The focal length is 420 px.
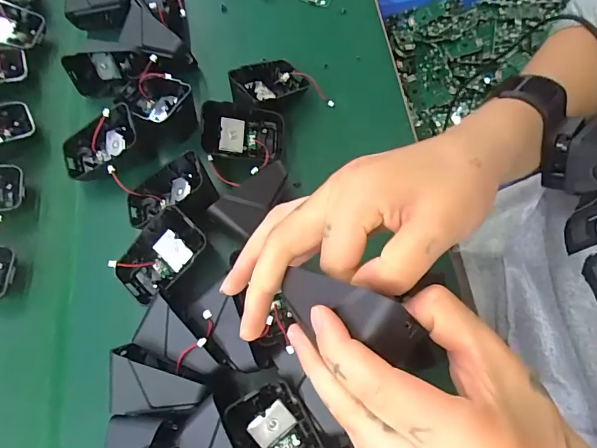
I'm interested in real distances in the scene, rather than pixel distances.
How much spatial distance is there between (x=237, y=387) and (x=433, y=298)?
0.15 metres

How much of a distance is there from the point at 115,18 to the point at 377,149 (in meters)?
0.29

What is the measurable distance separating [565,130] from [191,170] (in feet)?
0.86

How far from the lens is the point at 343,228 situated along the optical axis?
202 millimetres

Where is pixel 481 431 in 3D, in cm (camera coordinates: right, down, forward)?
(6.4, 7.3, 14.9)

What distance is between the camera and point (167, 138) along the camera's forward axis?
375 mm

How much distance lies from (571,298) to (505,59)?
0.57m

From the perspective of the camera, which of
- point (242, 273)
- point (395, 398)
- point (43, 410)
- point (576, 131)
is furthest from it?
point (43, 410)

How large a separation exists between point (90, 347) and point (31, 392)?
0.163 ft

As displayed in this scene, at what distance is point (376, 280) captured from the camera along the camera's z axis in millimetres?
198

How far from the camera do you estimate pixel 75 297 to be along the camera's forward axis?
0.35m

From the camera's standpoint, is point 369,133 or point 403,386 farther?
point 369,133

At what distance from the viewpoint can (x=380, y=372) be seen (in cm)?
16.2

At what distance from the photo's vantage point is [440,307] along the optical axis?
19.1 centimetres

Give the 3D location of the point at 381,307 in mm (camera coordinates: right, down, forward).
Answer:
(35, 35, 177)

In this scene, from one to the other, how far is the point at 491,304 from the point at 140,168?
33.3 centimetres

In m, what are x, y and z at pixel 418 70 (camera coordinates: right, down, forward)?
(0.208, -0.267, 0.737)

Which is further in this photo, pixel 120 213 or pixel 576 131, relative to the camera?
pixel 120 213

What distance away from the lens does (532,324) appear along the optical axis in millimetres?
336

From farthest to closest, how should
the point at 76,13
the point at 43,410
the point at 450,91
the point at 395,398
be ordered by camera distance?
the point at 450,91, the point at 76,13, the point at 43,410, the point at 395,398

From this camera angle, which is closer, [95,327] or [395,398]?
[395,398]

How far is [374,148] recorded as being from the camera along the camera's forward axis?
1.422ft

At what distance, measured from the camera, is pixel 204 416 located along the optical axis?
258 millimetres
